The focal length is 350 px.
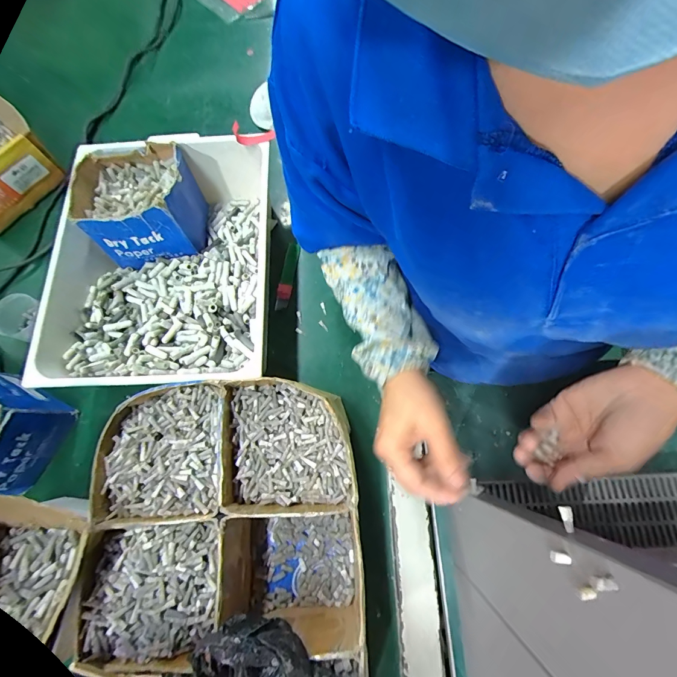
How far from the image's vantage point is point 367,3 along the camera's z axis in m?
0.164

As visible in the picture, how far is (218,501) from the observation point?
35.7 cm

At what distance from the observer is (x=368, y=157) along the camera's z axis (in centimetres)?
22.7

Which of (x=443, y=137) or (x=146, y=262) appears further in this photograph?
(x=146, y=262)

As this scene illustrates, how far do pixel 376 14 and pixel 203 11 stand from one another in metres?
0.834

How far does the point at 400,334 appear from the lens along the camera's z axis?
347 mm

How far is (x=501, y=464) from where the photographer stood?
0.472 m

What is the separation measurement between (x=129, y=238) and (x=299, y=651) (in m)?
0.504

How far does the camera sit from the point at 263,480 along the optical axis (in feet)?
1.306

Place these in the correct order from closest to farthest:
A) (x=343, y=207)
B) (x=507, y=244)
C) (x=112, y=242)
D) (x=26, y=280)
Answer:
(x=507, y=244)
(x=343, y=207)
(x=112, y=242)
(x=26, y=280)

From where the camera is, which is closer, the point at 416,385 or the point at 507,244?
the point at 507,244

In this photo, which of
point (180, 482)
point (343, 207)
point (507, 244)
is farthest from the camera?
point (180, 482)

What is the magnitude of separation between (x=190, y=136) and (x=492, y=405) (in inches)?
22.82

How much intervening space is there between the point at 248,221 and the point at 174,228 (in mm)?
121

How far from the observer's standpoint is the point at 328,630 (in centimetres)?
36.0

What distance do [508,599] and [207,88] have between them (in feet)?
2.944

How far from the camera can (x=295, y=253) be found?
573 millimetres

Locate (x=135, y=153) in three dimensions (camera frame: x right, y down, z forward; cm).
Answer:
(-29.3, -26.7, 50.7)

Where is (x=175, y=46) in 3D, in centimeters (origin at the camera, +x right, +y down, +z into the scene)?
(-32.2, -58.0, 69.6)

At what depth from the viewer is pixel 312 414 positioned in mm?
397

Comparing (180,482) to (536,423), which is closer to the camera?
(536,423)

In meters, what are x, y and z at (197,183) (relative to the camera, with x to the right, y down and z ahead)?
(-0.222, -0.243, 0.551)

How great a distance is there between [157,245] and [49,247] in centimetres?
23.1
